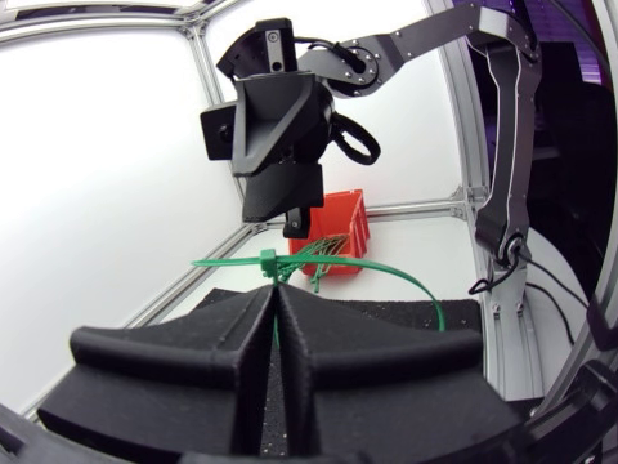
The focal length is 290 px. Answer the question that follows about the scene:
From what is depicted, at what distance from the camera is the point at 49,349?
0.390 m

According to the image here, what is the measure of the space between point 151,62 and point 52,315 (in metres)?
0.714

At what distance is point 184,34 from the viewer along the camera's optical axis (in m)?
0.741

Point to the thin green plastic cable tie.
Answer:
(268,263)

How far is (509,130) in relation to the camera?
26.9cm

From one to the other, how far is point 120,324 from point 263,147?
2.153ft

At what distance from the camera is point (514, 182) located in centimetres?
28.1

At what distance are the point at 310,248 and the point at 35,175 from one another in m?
0.628

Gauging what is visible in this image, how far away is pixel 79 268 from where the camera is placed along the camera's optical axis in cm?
48.3

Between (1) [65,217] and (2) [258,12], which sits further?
(2) [258,12]

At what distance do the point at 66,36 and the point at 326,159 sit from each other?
0.803m

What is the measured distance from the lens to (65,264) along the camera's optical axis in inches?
17.78

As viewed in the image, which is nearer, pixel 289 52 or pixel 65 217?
pixel 289 52

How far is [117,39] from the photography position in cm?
52.6

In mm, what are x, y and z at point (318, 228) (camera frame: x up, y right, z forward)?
(8, 26, 769)

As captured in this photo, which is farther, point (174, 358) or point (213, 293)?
point (213, 293)

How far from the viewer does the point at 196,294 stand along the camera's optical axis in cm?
71.0

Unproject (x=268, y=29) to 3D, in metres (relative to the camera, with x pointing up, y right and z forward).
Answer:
(0.123, -0.022, 0.146)
